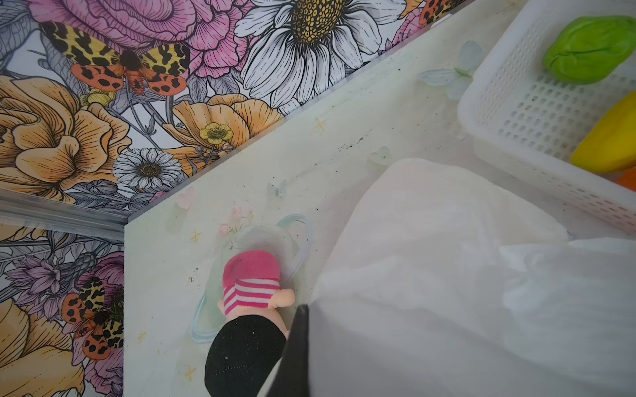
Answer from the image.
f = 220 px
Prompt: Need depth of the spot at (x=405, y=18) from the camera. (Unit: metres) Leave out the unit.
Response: 0.41

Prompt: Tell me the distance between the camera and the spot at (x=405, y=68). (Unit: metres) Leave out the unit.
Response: 0.41

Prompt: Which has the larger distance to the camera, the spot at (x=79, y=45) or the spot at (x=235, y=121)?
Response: spot at (x=235, y=121)

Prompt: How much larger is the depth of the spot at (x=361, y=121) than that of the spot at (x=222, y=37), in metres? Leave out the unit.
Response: 0.07

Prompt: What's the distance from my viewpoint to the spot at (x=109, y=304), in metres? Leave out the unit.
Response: 0.49

